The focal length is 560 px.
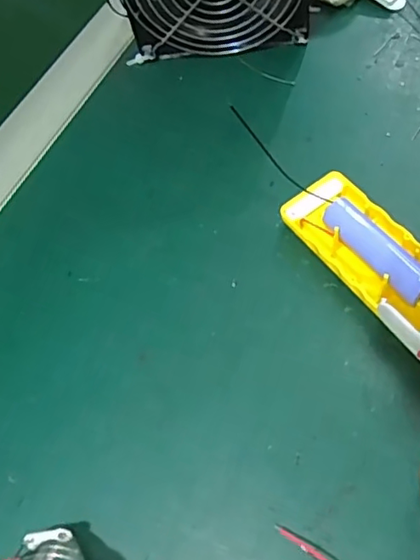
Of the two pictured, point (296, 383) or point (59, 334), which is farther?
point (59, 334)

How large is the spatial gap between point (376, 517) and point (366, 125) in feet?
0.722

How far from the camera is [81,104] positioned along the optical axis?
380mm

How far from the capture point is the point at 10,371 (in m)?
0.307

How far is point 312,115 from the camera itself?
347 millimetres

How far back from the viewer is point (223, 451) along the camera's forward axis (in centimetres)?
27.3

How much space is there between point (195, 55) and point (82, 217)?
0.144 meters

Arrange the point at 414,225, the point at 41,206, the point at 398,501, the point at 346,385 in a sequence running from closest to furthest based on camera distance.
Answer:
the point at 398,501, the point at 346,385, the point at 414,225, the point at 41,206

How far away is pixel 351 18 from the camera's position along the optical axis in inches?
14.84

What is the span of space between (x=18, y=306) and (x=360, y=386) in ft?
0.614

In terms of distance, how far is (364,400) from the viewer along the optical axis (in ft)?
0.888

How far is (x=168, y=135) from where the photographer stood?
360mm

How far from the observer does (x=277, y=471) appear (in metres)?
0.265

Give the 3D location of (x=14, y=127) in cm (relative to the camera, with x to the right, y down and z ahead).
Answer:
(-13.0, -10.3, 37.9)

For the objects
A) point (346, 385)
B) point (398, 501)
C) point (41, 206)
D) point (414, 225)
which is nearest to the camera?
point (398, 501)

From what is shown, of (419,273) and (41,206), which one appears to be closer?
(419,273)

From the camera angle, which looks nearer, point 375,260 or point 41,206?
point 375,260

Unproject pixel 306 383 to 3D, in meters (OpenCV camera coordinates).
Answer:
(0.048, 0.050, 0.280)

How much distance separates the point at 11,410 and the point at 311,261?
6.69 inches

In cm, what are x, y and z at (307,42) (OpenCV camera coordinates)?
(6.9, -16.9, 37.4)

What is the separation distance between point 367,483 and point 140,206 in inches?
7.59

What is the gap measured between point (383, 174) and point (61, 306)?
0.654 feet

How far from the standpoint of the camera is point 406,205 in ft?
1.026
